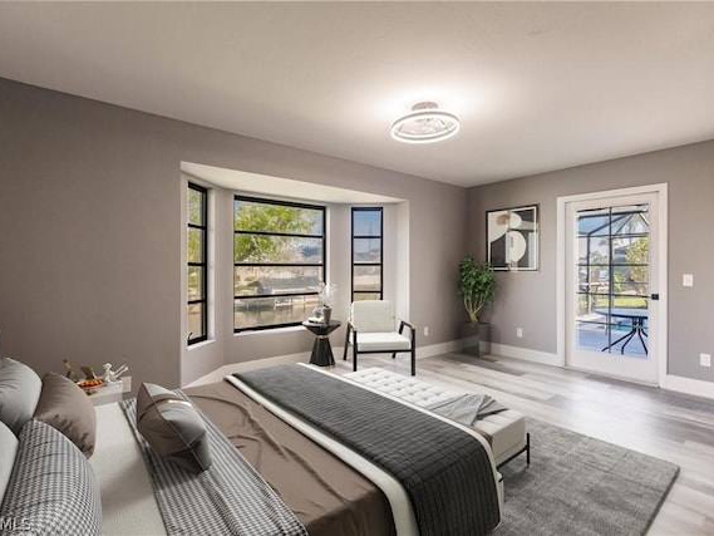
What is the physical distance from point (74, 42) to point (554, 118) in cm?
353

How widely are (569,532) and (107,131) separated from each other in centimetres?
398

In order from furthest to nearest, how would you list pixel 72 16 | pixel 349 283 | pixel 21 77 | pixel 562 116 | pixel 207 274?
pixel 349 283, pixel 207 274, pixel 562 116, pixel 21 77, pixel 72 16

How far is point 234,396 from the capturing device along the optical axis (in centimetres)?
220

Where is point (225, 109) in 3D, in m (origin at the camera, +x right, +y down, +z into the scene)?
(-1.09, -1.31, 3.00)

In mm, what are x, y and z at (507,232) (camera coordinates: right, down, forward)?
(2223, -521, 5536)

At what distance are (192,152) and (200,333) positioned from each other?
6.63ft

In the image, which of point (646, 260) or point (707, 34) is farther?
point (646, 260)

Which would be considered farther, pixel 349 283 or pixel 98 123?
pixel 349 283

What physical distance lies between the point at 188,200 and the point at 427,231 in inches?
129

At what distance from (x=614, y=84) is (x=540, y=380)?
10.1 ft

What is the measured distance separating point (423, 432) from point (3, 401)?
1.66 metres

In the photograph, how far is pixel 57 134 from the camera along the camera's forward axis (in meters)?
2.64

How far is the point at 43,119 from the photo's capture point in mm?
2583

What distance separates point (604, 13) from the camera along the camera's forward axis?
75.2 inches

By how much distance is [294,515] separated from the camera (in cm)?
115

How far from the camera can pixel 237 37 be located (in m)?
2.06

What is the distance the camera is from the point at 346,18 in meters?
1.91

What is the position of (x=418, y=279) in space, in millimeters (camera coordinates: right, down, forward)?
(887, 164, 5388)

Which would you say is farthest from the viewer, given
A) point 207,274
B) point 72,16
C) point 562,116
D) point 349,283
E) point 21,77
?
point 349,283

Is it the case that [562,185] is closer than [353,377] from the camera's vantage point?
No

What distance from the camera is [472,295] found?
18.6ft

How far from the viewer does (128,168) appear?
295 centimetres
